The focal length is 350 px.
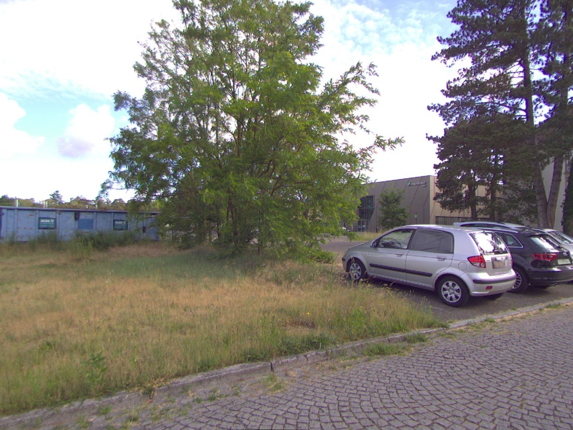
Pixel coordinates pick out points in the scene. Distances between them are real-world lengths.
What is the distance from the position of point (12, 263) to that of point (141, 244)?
15.5 feet

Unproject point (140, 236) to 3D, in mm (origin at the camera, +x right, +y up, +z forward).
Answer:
(-6782, -954, 16030)

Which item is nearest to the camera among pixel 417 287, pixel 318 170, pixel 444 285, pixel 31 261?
pixel 444 285

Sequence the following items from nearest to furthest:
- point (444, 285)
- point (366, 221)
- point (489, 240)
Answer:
point (444, 285) → point (489, 240) → point (366, 221)

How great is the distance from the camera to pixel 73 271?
8497mm

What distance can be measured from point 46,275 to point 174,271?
2.99 metres

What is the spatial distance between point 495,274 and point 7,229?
17.1 meters

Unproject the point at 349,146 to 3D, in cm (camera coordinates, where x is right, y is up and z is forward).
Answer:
(231, 244, 1320)

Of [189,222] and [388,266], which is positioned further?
[189,222]

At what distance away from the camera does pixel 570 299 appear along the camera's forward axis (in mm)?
8014

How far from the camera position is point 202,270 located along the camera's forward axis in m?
8.82

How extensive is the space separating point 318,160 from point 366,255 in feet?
8.92

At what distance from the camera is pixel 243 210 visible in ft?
37.0

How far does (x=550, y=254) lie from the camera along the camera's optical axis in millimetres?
8315

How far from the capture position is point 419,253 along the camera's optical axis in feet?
24.5

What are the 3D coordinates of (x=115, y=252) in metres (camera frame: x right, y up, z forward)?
(-5.82, -1.23, 11.67)

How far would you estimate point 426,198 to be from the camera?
209 feet

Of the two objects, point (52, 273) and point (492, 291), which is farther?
point (52, 273)

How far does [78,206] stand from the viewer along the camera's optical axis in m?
15.5

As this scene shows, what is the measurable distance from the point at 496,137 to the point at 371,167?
40.3 ft

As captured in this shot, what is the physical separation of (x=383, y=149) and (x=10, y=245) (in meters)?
13.9

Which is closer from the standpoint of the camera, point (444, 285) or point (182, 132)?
point (444, 285)

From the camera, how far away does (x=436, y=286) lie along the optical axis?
723 cm
